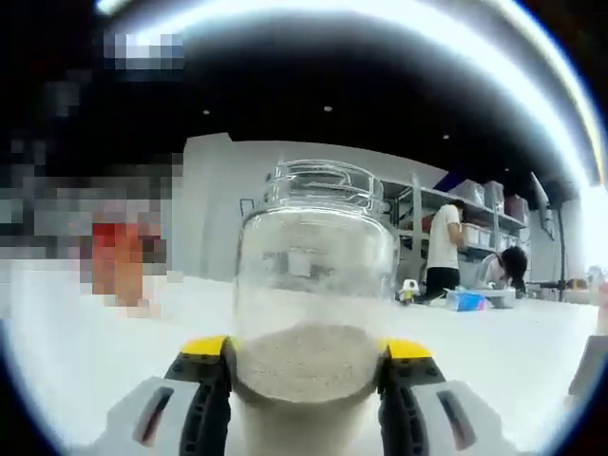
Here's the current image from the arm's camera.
Input: how far is pixel x=469, y=210 from pixel x=181, y=227 in real life
[metres] Roughly is fine. Leave out the unit.
Output: 4.0
Input: Pixel x=181, y=227 is less than 3 metres from camera, true? Yes or no?
Output: Yes.
Input: Compare the depth of pixel x=469, y=210 and pixel x=331, y=297. Which is farther?
Output: pixel x=469, y=210
